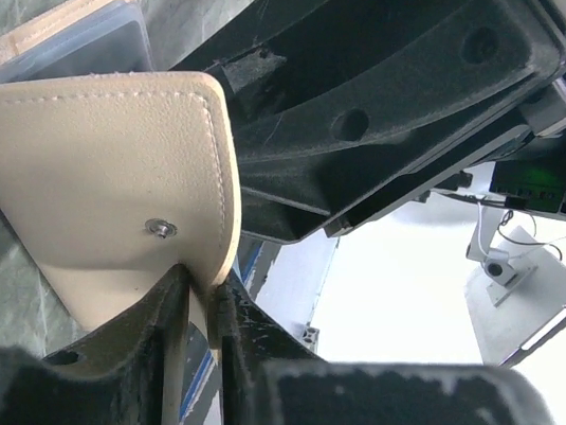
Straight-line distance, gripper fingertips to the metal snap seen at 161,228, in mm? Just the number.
29
